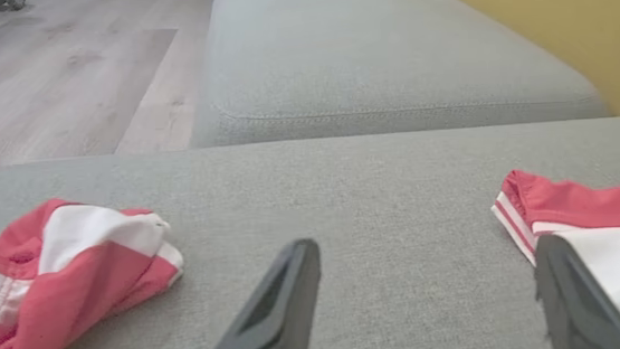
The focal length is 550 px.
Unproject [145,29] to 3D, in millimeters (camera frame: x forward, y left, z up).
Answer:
(2436, 650, 587)

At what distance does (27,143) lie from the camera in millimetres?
1444

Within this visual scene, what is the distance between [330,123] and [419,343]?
424mm

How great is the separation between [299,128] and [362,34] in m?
0.261

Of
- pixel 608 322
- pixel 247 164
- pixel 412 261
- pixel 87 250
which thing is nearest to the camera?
pixel 608 322

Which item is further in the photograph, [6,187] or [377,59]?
[377,59]

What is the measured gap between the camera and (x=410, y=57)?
0.750 metres

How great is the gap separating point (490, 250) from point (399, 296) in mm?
69

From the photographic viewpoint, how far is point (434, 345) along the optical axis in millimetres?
254

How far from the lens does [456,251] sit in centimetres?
31.3

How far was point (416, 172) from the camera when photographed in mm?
410

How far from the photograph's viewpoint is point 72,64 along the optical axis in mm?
2036

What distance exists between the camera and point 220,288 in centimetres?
30.7

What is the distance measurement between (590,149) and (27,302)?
0.402 meters

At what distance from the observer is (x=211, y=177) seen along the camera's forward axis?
0.433 m

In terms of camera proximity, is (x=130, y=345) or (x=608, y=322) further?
(x=130, y=345)

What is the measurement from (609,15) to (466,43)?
213 mm

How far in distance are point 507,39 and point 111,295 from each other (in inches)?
30.28

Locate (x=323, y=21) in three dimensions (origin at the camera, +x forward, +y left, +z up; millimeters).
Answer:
(912, -25, 246)

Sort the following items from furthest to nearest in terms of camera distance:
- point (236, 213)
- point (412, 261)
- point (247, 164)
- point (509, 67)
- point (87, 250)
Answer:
point (509, 67)
point (247, 164)
point (236, 213)
point (412, 261)
point (87, 250)

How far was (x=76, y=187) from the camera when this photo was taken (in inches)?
17.15

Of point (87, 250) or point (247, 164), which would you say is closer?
point (87, 250)

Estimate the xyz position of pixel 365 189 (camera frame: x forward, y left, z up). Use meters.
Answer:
(0.391, -0.040, -0.011)
